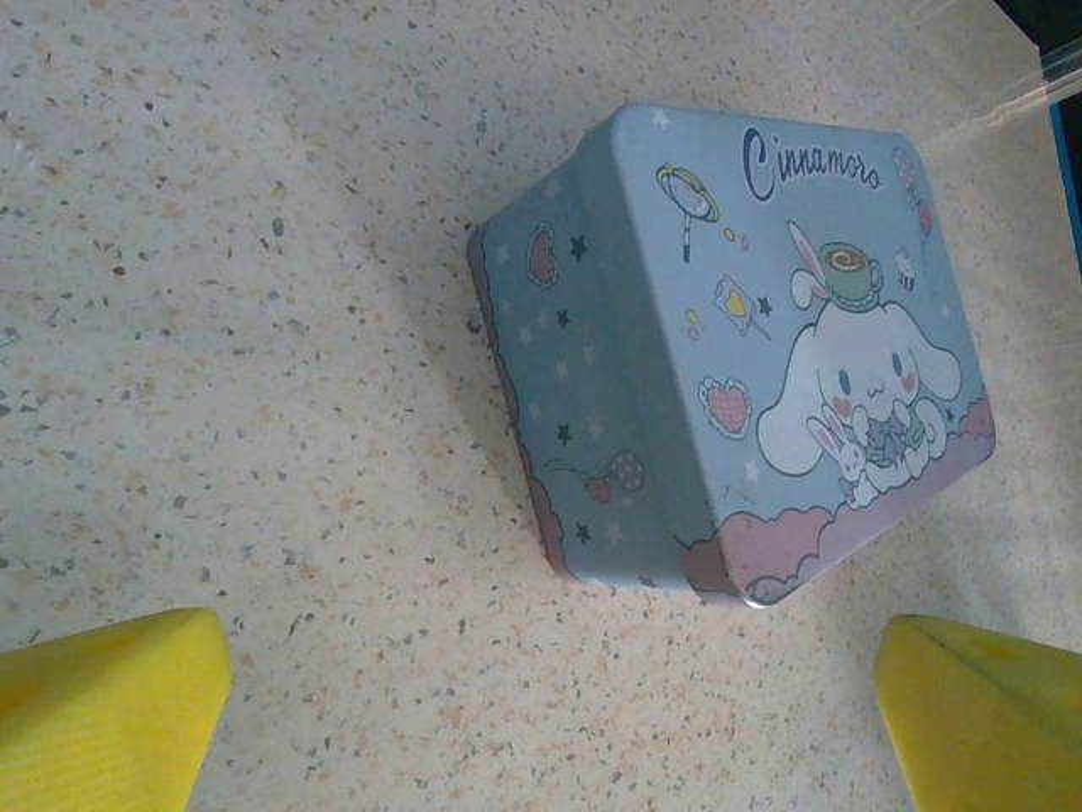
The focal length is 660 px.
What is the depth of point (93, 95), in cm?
16.1
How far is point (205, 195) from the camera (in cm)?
17.2
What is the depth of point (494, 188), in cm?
22.8
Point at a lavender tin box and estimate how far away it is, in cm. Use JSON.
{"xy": [737, 367], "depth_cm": 16.8}
